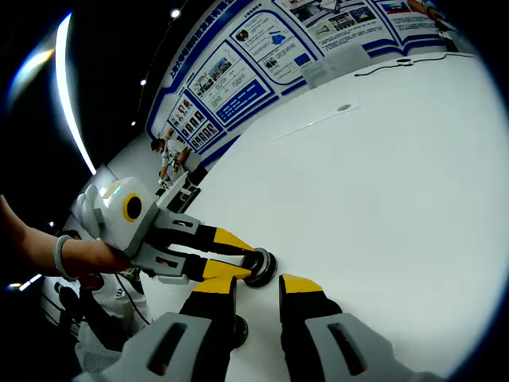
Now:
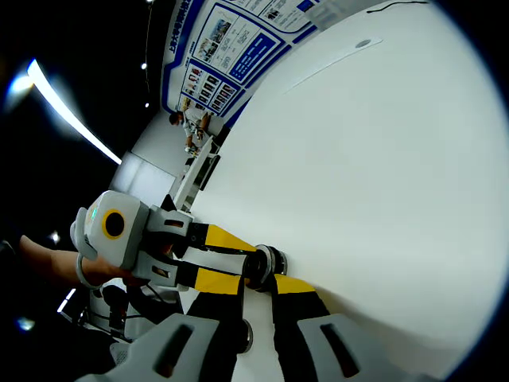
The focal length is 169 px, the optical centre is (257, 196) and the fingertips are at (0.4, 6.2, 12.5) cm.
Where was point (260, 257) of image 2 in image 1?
[258, 256]
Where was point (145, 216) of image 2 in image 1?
[155, 212]
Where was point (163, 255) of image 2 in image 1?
[167, 249]
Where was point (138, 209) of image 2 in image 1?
[153, 203]
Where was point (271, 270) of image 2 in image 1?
[265, 270]
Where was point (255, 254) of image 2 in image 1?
[253, 254]
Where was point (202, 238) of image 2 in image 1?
[210, 237]
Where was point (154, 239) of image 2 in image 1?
[158, 236]
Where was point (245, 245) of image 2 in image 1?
[246, 246]
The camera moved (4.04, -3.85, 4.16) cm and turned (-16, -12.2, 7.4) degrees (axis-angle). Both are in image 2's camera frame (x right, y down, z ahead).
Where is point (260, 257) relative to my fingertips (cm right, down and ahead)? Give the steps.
In image 1: (258, 256)
Lens distortion: small
With the camera's turn undone = (258, 256) rotated by (16, 12.2, -7.4) degrees = (298, 204)
Parallax in y = 204 - 257 = -53 px
Pixels from centre = 204 - 196 = 8 px
Depth = (focal length * move down - pixels from centre * move ahead) / parallax = (169 * (-3.85) - 8 * 4.16) / (-53) = (-650.65 - 33.28) / (-53) = -683.93 / (-53) = 12.9 cm
Right of the camera ≈ 0.2 cm
Down from the camera ≈ 4.9 cm
Offset = (right, down, depth) - fingertips = (0.2, 4.9, 12.9) - (0.4, 6.2, 12.5) = (-0.2, -1.3, 0.4) cm
Between the fingers? maybe
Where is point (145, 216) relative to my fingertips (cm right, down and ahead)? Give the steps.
In image 1: (155, 212)
Lens distortion: too large to triangulate
Estimated depth ≈ 14.8 cm
Right of the camera ≈ -11.7 cm
Down from the camera ≈ 2.0 cm
Offset = (right, down, depth) - fingertips = (-11.7, 2.0, 14.8) - (0.4, 6.2, 12.5) = (-12.1, -4.2, 2.3) cm
Between the fingers? no
